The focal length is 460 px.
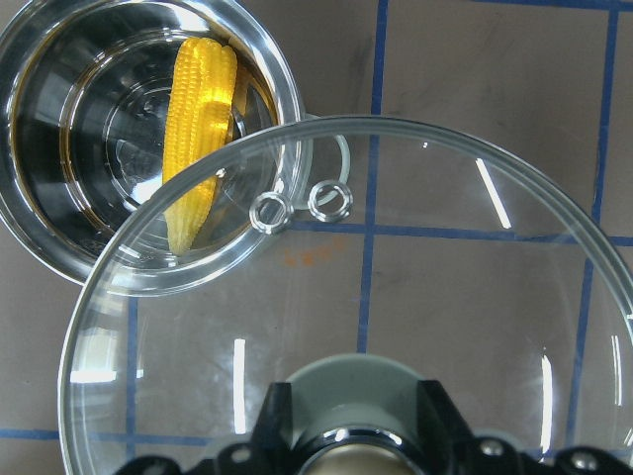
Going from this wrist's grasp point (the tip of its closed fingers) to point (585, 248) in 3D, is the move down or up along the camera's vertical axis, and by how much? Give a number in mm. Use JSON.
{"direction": "up", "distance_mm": 54}

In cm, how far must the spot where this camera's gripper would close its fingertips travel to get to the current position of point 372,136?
14.0

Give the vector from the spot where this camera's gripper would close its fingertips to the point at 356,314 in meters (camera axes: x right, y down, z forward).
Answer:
(0.024, 0.021, 0.305)

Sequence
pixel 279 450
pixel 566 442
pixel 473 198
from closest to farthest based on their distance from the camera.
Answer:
1. pixel 279 450
2. pixel 473 198
3. pixel 566 442

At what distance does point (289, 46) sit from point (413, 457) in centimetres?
41.8

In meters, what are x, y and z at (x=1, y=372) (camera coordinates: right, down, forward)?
(-0.340, 0.146, 0.481)

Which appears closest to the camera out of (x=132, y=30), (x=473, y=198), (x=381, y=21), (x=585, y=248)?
(x=585, y=248)

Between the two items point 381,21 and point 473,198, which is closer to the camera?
point 473,198

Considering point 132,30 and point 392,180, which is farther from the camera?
point 392,180

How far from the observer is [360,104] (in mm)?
463

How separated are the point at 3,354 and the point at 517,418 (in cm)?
54.3

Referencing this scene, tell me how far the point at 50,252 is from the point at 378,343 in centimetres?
31.6

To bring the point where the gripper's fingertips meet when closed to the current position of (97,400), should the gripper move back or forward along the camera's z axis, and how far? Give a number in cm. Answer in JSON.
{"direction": "forward", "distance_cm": 3.8}

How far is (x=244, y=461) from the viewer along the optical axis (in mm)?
107

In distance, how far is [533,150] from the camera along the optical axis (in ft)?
1.54

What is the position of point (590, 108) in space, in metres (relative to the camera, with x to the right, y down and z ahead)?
(0.275, -0.129, 0.466)

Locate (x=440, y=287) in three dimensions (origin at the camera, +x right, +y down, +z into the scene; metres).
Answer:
(0.124, 0.056, 0.481)

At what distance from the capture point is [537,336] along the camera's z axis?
0.47 m

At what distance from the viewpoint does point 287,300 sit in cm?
43.6

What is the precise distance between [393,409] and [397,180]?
0.35 m

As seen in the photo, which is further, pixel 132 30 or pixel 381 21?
pixel 381 21

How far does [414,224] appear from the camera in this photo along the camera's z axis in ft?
1.54

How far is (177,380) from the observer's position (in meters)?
0.45

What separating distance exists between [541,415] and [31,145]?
1.707ft

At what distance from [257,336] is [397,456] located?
1.087 feet

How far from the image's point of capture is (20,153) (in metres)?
0.35

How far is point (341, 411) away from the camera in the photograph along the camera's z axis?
0.14 m
